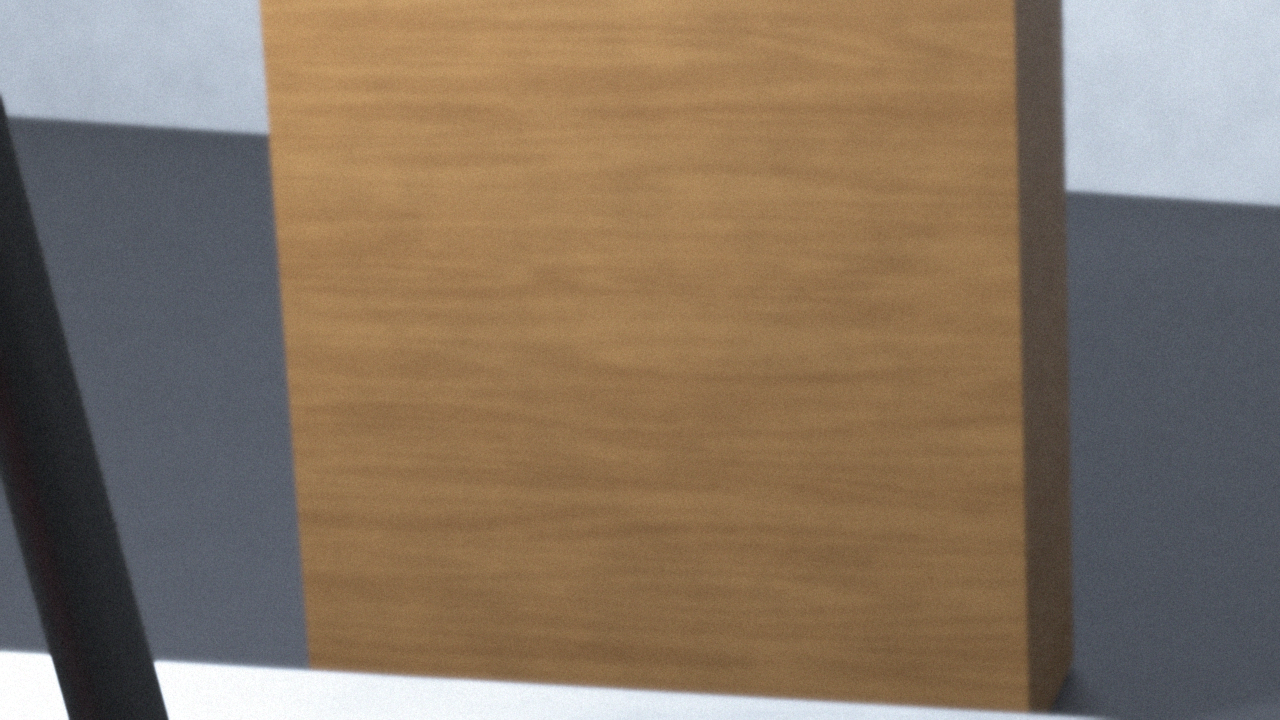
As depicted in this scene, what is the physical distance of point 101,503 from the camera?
45.5 centimetres

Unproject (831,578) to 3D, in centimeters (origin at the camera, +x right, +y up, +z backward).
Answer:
(13.0, -14.8, -258.4)

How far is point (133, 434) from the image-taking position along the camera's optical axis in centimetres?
340.7

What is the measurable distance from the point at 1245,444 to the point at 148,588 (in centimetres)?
93.5

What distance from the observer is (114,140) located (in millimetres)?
4591

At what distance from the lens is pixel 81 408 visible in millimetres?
451

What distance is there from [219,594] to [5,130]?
2.565 metres

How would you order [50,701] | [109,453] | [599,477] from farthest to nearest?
[109,453] > [599,477] > [50,701]

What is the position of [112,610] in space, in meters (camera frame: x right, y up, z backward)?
(-0.064, -0.030, -0.458)

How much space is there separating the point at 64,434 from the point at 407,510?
7.264 ft

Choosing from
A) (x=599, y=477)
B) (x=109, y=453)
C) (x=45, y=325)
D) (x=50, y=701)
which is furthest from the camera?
(x=109, y=453)

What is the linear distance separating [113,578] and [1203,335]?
3150mm

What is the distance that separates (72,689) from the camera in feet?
1.517

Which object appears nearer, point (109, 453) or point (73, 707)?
point (73, 707)

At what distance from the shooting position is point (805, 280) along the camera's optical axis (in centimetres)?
252.9

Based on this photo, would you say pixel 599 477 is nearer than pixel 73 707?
No

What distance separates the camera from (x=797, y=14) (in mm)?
2479

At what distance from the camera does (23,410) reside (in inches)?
17.53

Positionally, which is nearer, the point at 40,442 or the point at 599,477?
the point at 40,442

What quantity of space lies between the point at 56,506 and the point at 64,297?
347.3 centimetres

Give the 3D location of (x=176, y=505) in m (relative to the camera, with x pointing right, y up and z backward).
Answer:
(-0.390, -0.123, -3.202)

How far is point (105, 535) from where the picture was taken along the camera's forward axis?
45.6cm
